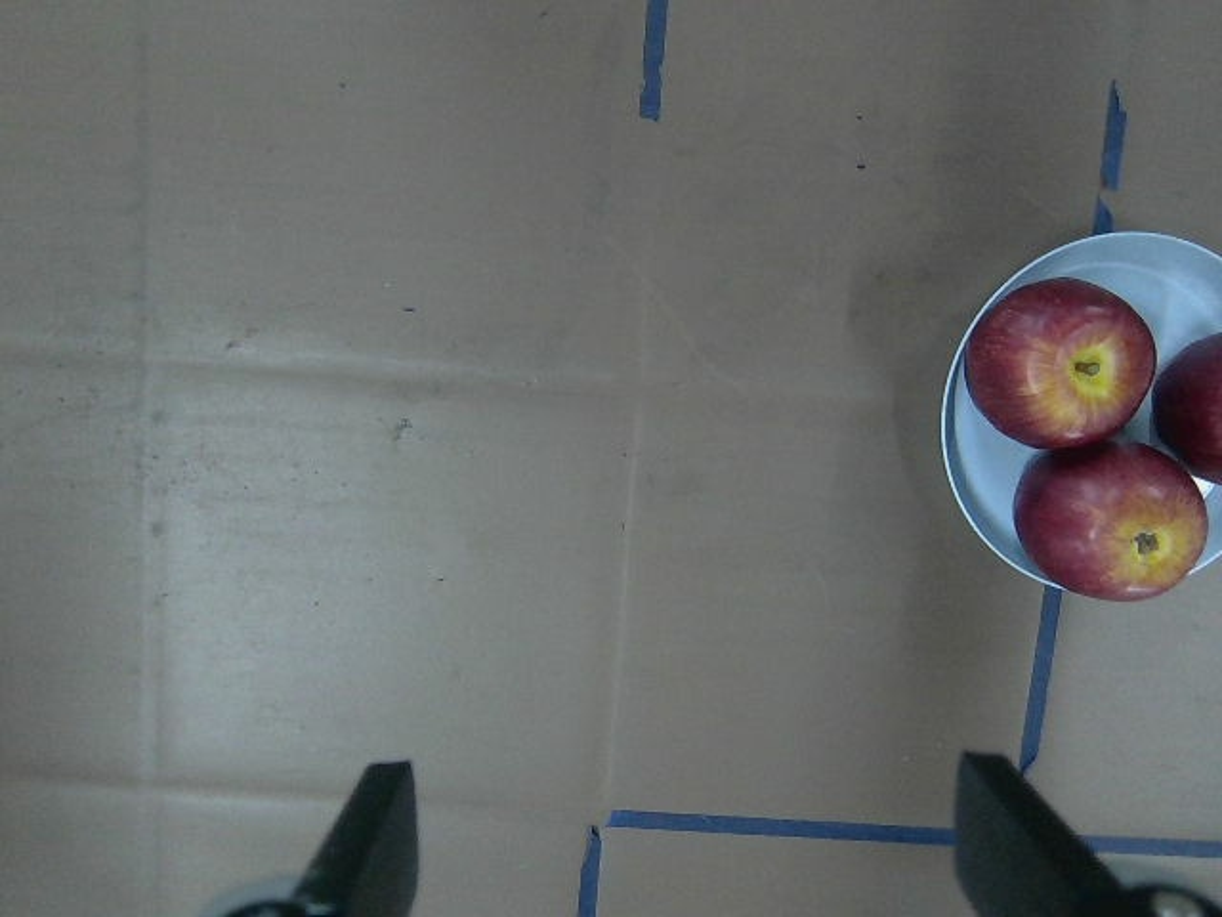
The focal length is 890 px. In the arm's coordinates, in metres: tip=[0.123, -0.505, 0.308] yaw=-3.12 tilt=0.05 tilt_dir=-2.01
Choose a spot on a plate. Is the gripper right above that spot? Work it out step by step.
Plate: at (1173, 285)
Spot straight below the gripper: (626, 529)
Gap right in the image ≈ 0.283 m
Gap up in the image ≈ 0.120 m
Image right, in the arm's axes = (cos(yaw), sin(yaw)) = (cos(-3.12), sin(-3.12)) = (-1.000, -0.022)
Image up, in the arm's axes = (-sin(yaw), cos(yaw)) = (0.022, -1.000)
Move = gap right · image right + gap up · image up = 0.283 · (-1.000, -0.022) + 0.120 · (0.022, -1.000) = (-0.280, -0.126) m
Target = tip + move = (0.123, -0.505) + (-0.280, -0.126) = (-0.157, -0.631) m
Length of the move = √((-0.280)² + (-0.126)²) = 0.307 m
Lined up (within 0.02 m)? 0.307 ≥ 0.02, so no
